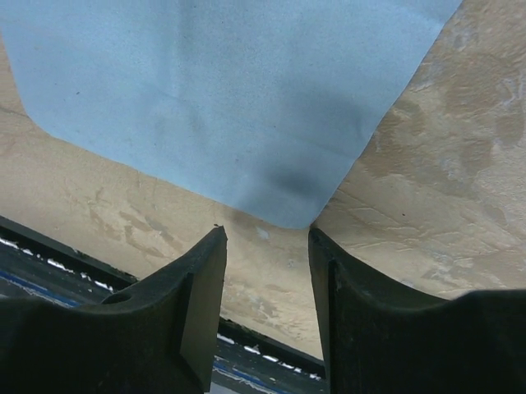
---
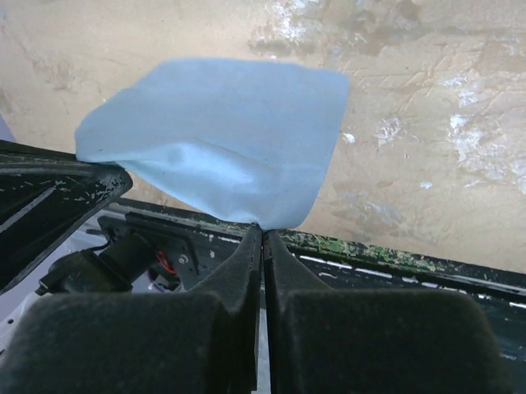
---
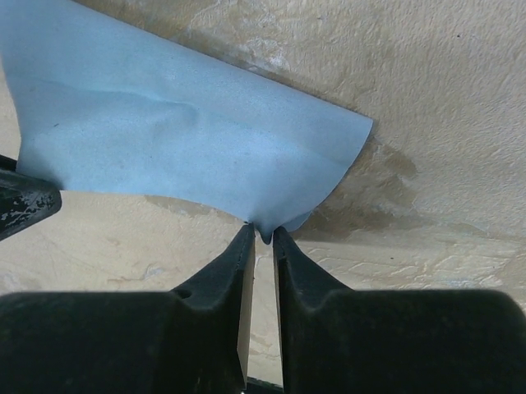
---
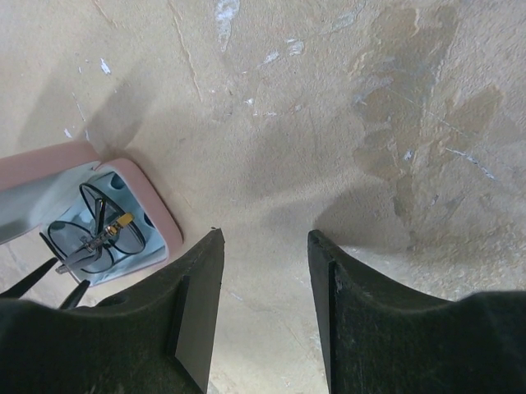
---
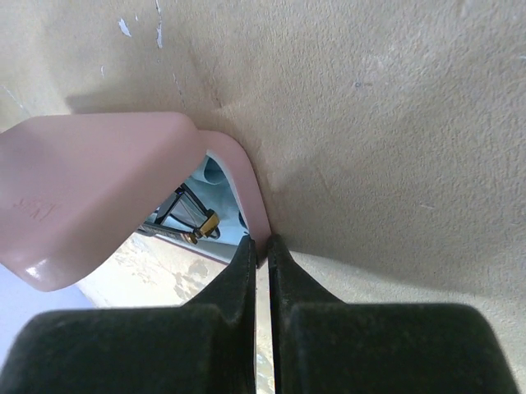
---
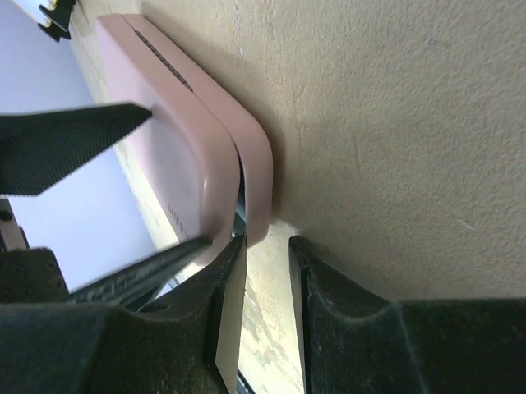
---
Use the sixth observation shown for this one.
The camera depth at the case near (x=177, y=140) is 12.8 cm.
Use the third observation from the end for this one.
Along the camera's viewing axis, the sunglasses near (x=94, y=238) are 20.9 cm out.
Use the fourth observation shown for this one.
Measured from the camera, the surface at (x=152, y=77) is 15.7 cm away.
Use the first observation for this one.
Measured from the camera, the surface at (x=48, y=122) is 14.0 cm away.
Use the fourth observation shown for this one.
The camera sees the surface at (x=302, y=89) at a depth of 12.2 cm.
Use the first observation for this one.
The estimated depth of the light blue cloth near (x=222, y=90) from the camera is 11.0 cm.
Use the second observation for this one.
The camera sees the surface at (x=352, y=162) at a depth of 27.4 cm.
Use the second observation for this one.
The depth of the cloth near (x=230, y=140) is 16.1 cm.
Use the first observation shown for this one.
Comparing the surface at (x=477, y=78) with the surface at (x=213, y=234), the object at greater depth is the surface at (x=213, y=234).
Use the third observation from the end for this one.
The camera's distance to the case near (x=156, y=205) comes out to 19.1 cm.
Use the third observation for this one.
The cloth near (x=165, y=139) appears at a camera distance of 12.9 cm.
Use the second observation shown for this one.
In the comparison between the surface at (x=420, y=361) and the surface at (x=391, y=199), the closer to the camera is the surface at (x=420, y=361).
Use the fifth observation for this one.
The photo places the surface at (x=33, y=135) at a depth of 16.1 cm.
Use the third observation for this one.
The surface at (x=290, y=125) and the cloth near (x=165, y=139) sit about 5.2 cm from each other.
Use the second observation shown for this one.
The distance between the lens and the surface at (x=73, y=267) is 39.8 cm.
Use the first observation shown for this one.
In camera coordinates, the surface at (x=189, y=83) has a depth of 11.1 cm.
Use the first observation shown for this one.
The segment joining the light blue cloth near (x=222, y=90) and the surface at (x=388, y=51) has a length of 5.3 cm.
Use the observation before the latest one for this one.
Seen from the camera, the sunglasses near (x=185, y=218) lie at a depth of 16.0 cm.
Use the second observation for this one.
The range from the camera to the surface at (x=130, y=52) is 32.7 cm.
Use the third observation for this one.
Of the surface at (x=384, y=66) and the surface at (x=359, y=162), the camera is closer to the surface at (x=384, y=66).
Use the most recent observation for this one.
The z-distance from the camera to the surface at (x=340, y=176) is 10.6 cm.
